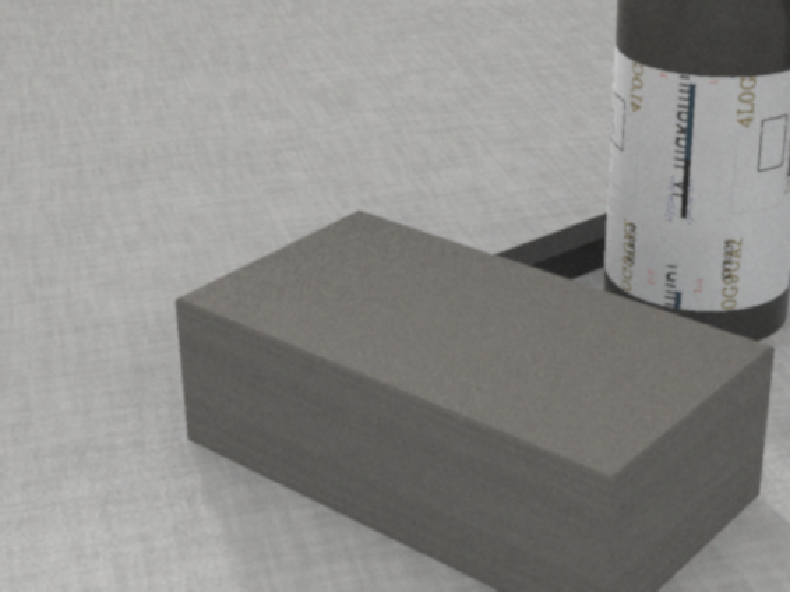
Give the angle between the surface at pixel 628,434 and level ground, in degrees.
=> 0
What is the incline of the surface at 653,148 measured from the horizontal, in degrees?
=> 90
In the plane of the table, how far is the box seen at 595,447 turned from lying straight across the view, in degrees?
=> 40
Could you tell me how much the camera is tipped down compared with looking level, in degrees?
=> 27
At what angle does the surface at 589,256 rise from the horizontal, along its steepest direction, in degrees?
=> 90
